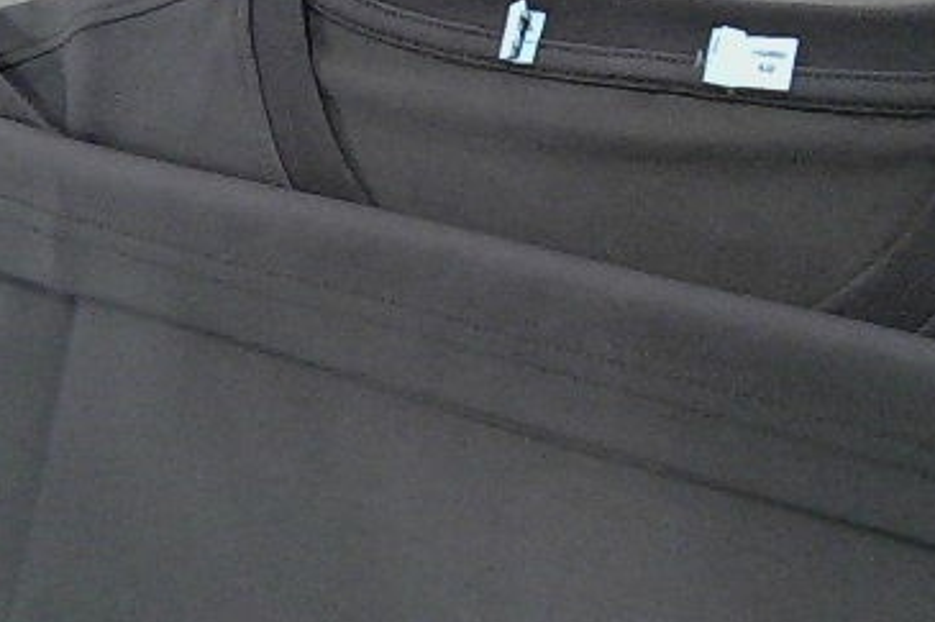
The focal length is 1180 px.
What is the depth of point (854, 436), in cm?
25.6
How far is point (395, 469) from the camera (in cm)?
29.5
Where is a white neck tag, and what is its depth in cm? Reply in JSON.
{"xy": [744, 60], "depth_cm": 26.5}
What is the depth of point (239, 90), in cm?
31.1
